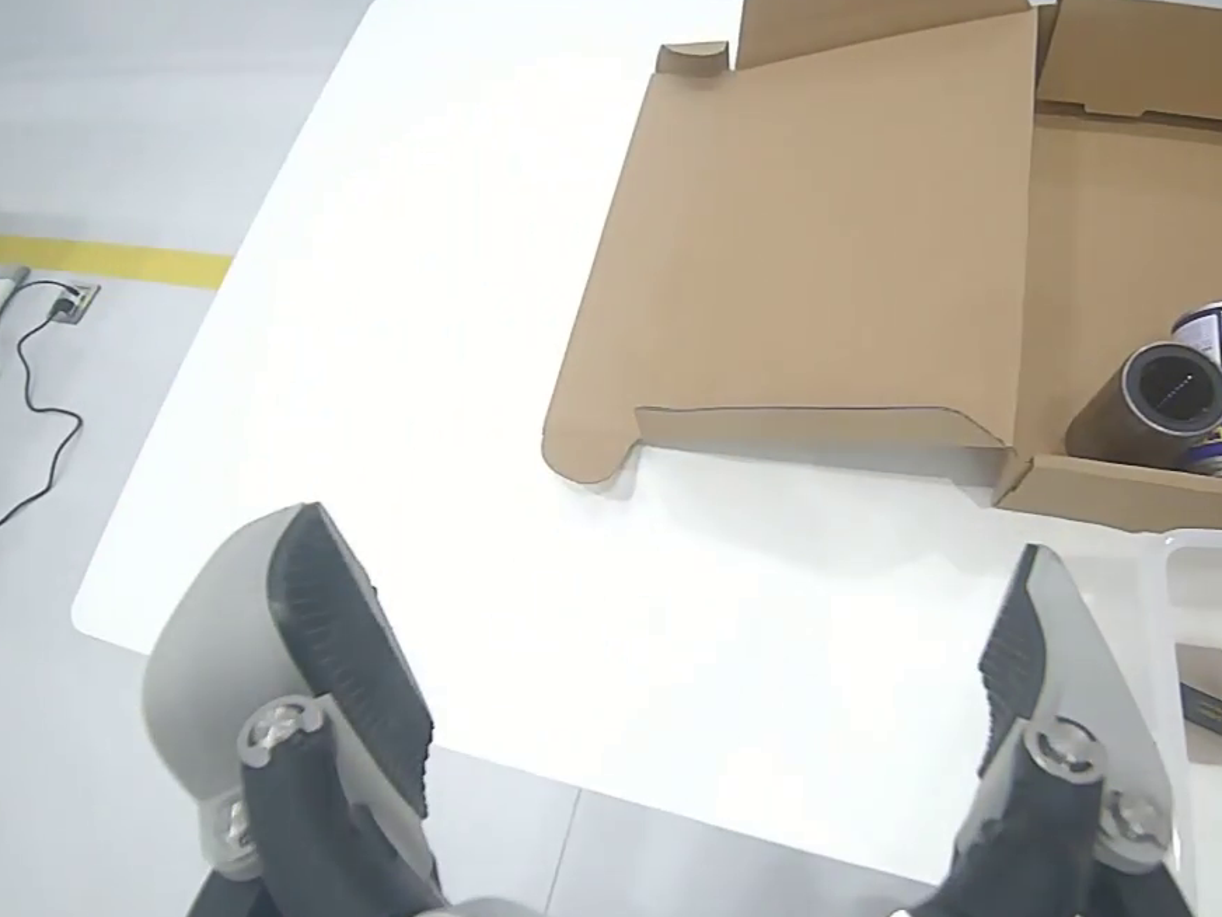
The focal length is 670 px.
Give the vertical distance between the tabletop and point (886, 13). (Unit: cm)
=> 5.2
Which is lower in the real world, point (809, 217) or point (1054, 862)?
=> point (809, 217)
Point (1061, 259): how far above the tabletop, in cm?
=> 0.0
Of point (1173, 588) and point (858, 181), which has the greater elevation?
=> point (858, 181)
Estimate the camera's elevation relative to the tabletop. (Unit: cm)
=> 37.7
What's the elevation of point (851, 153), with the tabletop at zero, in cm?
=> 3.7
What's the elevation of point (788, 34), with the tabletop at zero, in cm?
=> 3.5
